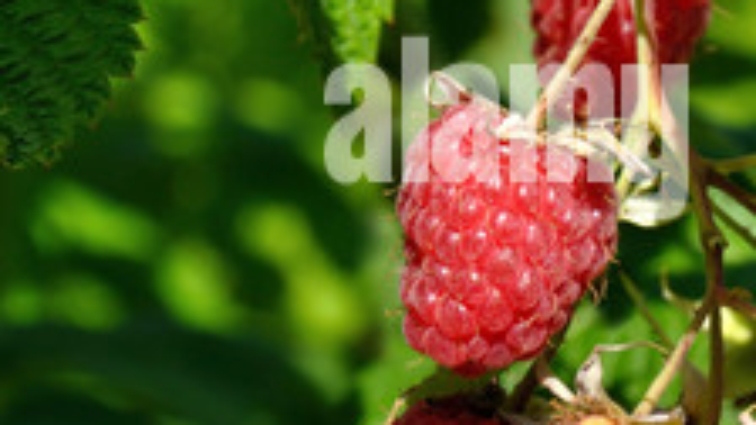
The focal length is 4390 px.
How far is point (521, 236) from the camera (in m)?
0.400
